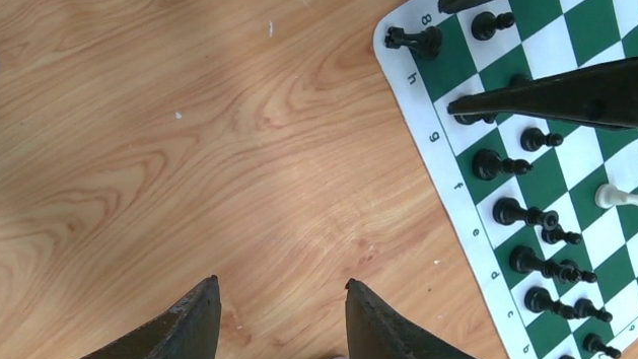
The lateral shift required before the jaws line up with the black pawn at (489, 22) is 11.7cm right.
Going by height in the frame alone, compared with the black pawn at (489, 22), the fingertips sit lower.
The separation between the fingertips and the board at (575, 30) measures 27.7cm.
